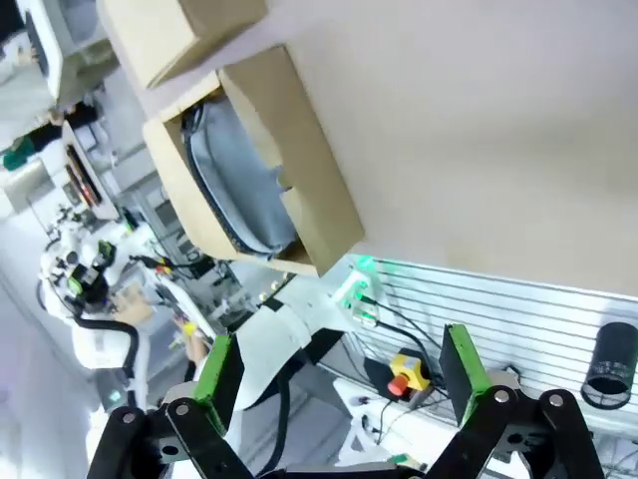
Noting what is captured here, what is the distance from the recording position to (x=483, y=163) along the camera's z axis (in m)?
0.273

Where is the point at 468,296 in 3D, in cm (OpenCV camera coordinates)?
(25.4, 8.5, 58.1)

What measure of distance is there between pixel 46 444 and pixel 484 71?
12.006 feet

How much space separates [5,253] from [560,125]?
640.7 centimetres

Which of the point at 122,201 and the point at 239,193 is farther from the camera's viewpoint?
the point at 122,201

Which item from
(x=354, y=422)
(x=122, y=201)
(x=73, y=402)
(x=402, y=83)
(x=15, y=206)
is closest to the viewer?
(x=402, y=83)

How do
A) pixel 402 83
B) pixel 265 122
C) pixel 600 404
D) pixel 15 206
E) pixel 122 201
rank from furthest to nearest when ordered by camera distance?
pixel 15 206 → pixel 122 201 → pixel 600 404 → pixel 265 122 → pixel 402 83

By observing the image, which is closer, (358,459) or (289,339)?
(289,339)

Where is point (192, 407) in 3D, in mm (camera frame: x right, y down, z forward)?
(-39, 49, 100)

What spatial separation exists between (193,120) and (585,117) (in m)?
0.377

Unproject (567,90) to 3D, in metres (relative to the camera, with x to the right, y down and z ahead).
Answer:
(0.168, -0.106, 0.188)

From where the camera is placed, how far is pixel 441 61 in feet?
0.795

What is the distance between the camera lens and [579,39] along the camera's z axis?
16.0 centimetres

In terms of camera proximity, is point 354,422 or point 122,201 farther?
point 122,201

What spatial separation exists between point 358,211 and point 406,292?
0.328 m

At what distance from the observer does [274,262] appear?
465 millimetres

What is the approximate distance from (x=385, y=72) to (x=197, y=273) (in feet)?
6.694

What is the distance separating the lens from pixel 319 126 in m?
0.372

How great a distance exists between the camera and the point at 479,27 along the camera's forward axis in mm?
204

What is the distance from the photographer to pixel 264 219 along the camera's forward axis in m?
0.435

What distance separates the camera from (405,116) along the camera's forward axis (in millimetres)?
298

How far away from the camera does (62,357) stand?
447.3 cm

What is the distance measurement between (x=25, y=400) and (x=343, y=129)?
379.4 centimetres
